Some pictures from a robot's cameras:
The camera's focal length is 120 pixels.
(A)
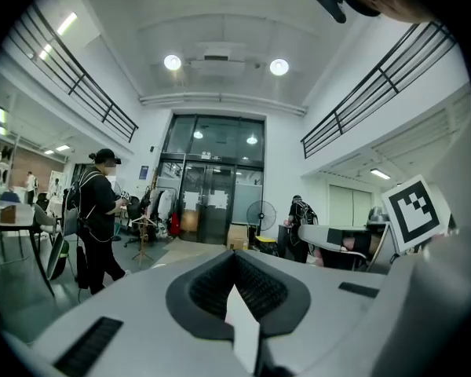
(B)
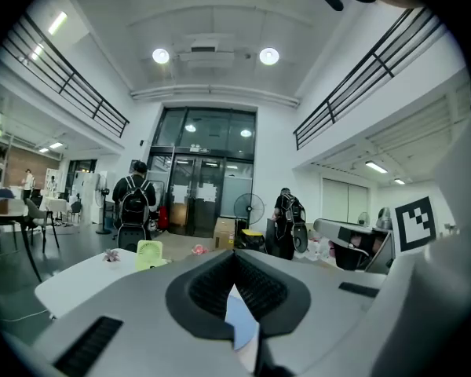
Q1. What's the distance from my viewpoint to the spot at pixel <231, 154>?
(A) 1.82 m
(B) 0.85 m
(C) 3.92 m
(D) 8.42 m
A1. C

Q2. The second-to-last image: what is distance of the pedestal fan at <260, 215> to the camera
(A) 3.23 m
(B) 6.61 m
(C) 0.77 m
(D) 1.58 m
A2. A

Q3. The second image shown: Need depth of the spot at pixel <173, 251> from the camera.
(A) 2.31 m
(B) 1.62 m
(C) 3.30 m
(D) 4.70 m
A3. A

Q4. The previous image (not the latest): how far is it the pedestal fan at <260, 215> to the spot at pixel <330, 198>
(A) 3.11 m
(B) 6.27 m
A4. A

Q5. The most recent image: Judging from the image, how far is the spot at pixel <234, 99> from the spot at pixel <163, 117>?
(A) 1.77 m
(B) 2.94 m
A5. B

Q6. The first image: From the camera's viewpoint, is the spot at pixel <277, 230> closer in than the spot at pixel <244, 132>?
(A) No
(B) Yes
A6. B

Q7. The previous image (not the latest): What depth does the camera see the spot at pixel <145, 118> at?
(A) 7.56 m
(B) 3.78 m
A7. B

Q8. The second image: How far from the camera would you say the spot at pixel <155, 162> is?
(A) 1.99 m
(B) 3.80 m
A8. B

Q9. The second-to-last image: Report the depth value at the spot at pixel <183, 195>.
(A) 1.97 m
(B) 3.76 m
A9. B

